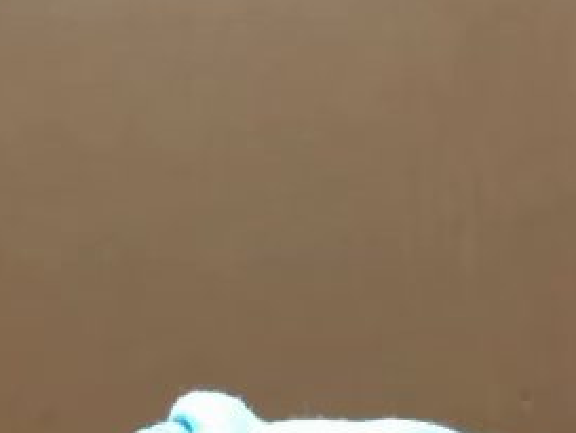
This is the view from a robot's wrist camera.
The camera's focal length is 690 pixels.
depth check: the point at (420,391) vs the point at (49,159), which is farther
The point at (420,391)
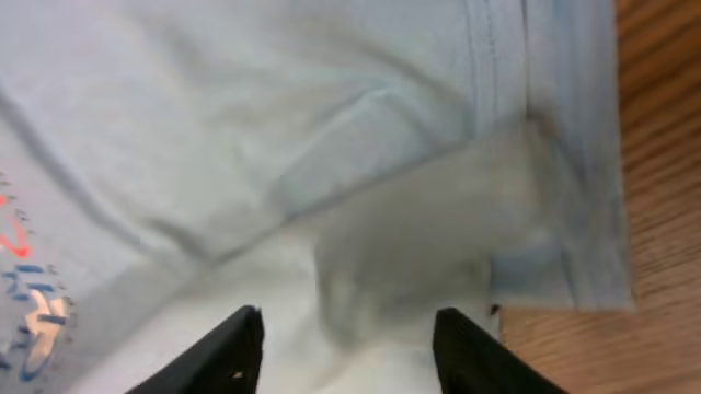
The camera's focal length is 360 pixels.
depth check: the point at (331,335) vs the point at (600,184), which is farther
The point at (331,335)
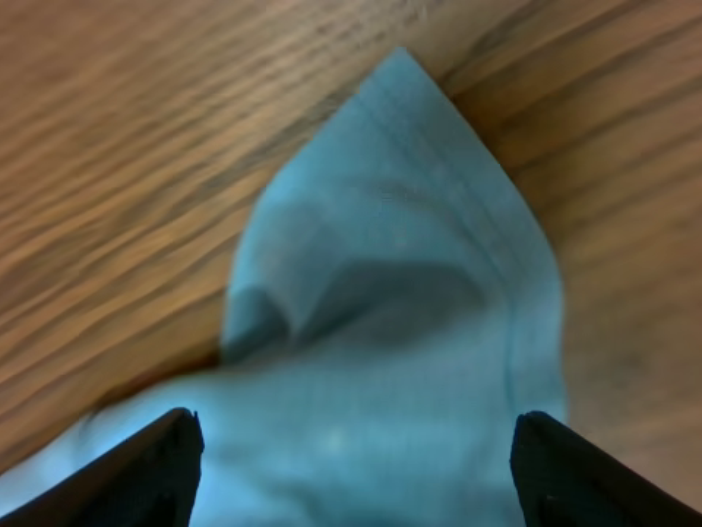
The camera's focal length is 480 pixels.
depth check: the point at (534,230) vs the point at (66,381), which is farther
The point at (66,381)
